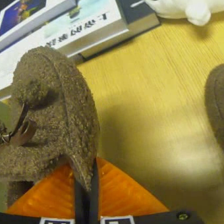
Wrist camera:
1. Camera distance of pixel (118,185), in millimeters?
116mm.
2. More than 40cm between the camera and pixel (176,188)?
No.
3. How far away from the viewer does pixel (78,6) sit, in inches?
13.7in.
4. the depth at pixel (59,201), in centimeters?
9.9cm.
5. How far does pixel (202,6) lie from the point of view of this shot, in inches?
9.8in.
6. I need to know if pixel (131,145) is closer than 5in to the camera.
No.
